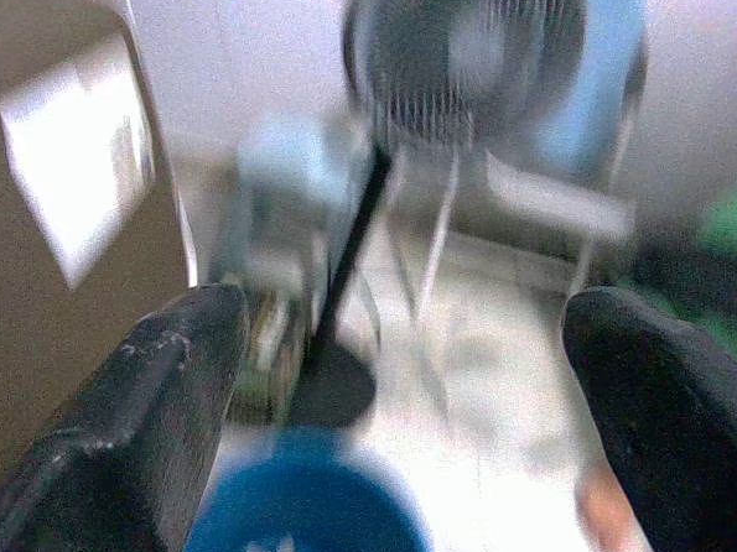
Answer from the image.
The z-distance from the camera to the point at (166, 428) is 64mm.
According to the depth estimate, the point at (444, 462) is 965mm from the camera.
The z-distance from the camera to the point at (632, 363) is 78mm.
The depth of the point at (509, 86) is 545mm.
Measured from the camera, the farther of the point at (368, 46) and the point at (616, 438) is the point at (368, 46).
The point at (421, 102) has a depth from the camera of 538mm.
